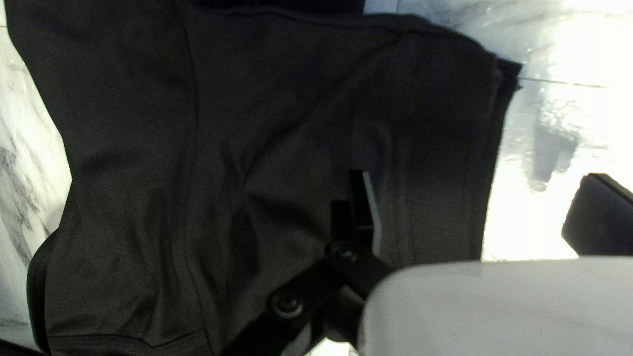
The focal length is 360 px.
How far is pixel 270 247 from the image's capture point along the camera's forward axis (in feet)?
0.621

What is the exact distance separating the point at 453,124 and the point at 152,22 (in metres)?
0.151

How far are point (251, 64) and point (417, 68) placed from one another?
76mm

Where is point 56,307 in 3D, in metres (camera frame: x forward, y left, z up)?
(0.247, 0.182, -0.084)

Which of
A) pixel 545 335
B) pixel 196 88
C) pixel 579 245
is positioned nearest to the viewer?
pixel 545 335

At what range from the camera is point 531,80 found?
15.0 centimetres

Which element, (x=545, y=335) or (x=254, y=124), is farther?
(x=254, y=124)

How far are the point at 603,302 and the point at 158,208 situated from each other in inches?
8.25

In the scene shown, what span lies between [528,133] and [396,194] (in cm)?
6.4

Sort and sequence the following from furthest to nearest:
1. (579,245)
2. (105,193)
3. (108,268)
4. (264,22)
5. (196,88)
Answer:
(108,268) → (105,193) → (196,88) → (264,22) → (579,245)

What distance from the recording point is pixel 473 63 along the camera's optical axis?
5.67 inches

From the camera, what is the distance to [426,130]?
0.160 meters

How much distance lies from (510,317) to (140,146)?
19.8 centimetres

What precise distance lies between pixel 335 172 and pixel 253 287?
0.262 feet

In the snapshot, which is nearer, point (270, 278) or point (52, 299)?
point (270, 278)

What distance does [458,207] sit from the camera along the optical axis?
170mm

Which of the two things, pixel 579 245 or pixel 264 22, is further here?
pixel 264 22

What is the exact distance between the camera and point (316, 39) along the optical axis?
0.516ft

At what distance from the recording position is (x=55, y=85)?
0.195 meters

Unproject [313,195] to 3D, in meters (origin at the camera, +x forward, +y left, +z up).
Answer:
(0.180, 0.003, -0.005)

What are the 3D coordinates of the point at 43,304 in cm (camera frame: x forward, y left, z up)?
(24.8, 19.2, -8.2)

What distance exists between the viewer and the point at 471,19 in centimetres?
14.6

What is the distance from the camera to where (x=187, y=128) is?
0.629ft
